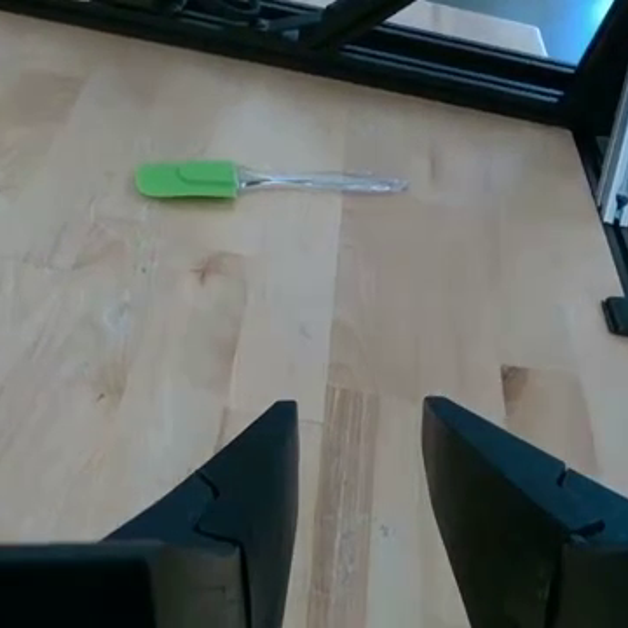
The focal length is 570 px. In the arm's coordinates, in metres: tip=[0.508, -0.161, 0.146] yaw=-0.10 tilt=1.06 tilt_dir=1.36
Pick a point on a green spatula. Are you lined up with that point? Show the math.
Green spatula: pixel (171, 180)
Going straight down, the gripper lands at: (254, 602)
Gap right in the image: about -0.066 m
Gap up in the image: about 0.229 m
Image right, in the arm's axes = (cos(yaw), sin(yaw)) = (cos(-0.10), sin(-0.10)) = (0.995, -0.100)
Image up, in the arm's axes = (-sin(yaw), cos(yaw)) = (0.100, 0.995)
Move = gap right * image right + gap up * image up = -0.066 * (0.995, -0.100) + 0.229 * (0.100, 0.995) = (-0.043, 0.234) m
Goal = tip + move = (0.508, -0.161) + (-0.043, 0.234) = (0.465, 0.073) m
Distance to move = sqrt((-0.043)^2 + 0.234^2) = 0.238 m
Lined up (within 0.02 m)? 0.238 >= 0.02, so no
